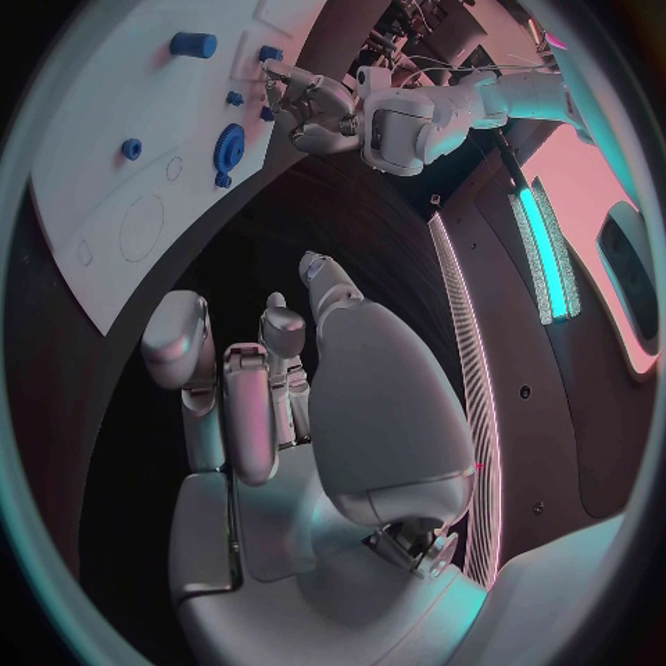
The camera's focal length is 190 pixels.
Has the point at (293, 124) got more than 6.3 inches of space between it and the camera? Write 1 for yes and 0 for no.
1

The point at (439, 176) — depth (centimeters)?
210.2 centimeters

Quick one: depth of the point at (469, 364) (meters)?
1.216 meters

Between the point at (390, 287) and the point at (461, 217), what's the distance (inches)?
71.7 inches

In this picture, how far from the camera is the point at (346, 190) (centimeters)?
129.5 centimeters

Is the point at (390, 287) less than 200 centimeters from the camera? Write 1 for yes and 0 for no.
1

